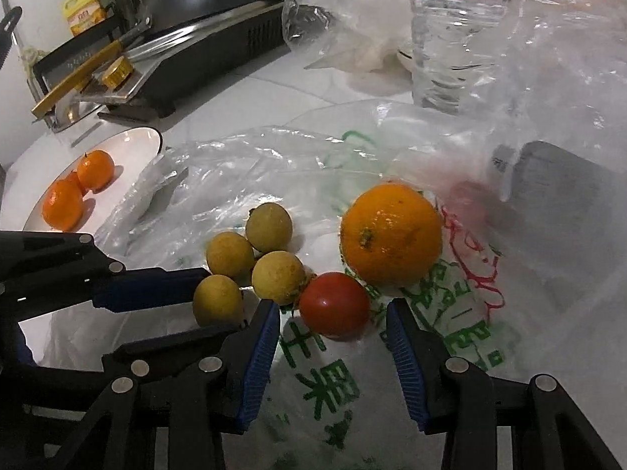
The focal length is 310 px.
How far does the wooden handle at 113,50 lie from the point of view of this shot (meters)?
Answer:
~0.328 m
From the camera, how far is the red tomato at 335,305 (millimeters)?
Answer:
~117 mm
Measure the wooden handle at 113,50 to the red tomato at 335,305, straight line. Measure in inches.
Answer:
~19.8 in
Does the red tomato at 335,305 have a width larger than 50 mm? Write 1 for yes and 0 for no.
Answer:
0
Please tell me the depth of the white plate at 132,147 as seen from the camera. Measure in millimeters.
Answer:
~247 mm
